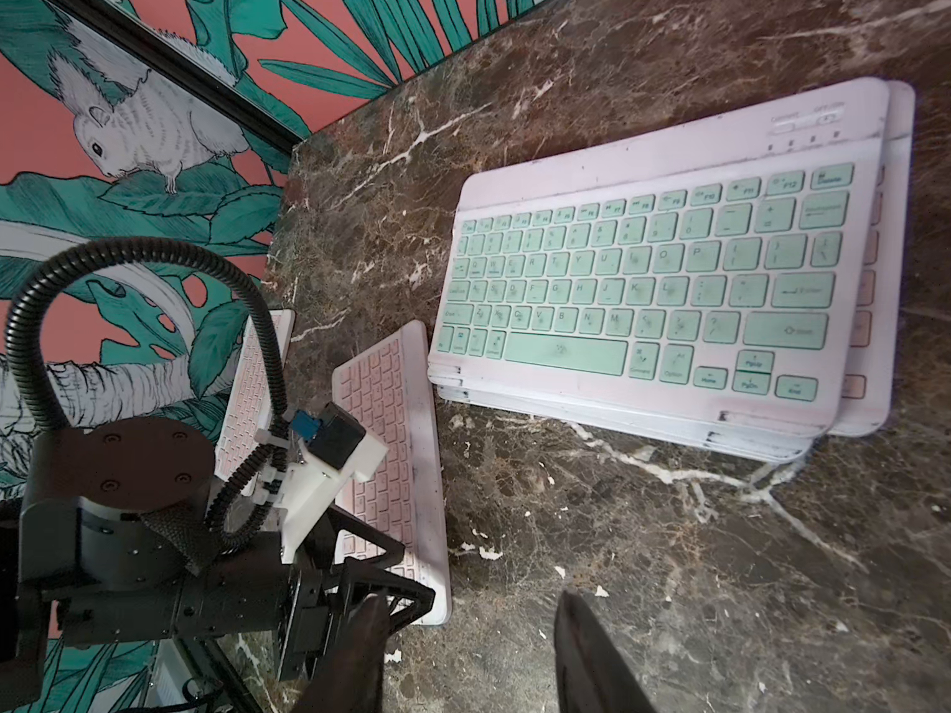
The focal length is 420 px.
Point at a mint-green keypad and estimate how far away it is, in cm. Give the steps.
Location: (638, 276)
Opposite edges: (455, 241), (836, 284)
Apparent span = √((836 - 455)² + (284 - 241)²) = 383 px
Physical span ≈ 22.8 cm
Distance from the camera = focal length × physical span / apparent span = 420 × 22.8 / 383 = 25.0 cm
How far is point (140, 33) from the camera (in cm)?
57.8
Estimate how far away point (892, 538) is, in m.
0.182
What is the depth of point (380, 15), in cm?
47.9
